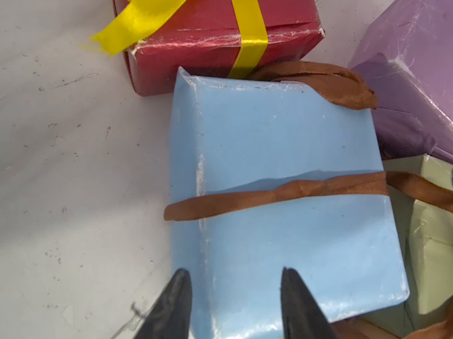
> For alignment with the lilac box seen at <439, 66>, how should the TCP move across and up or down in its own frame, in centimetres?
16.8 to the right, 3.6 up
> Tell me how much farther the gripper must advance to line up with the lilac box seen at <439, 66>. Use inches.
6.3
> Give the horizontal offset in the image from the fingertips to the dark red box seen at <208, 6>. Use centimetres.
2.0 to the left
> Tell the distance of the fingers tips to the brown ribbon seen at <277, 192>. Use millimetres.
56
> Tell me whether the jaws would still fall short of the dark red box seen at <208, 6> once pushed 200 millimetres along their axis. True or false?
false
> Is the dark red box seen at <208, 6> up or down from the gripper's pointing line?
up
